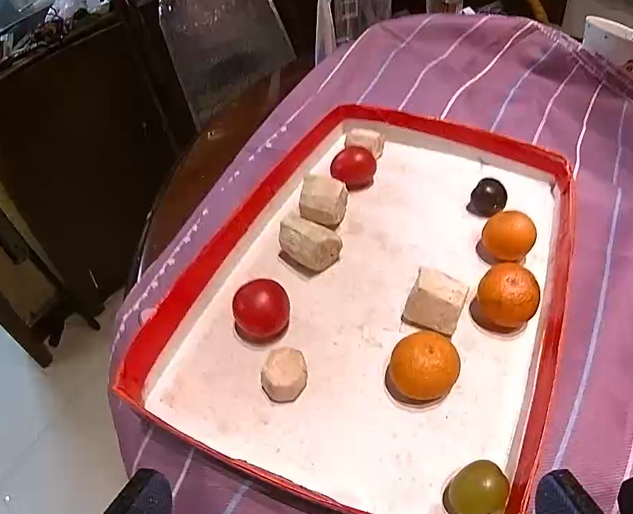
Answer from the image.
1. At which pixel can you see the red tray, and how far away, in m?
column 560, row 266, 0.235 meters
2. Range to the green fruit? Tell me briefly.
I'd say 0.151 meters.
3. How far back from the lens is the spot at pixel column 132, row 130? Tell me briefly.
Roughly 1.090 meters from the viewpoint.
4. Is the camera closer to the spot at pixel column 100, row 403 than to the spot at pixel column 609, row 175? Yes or no?
No.
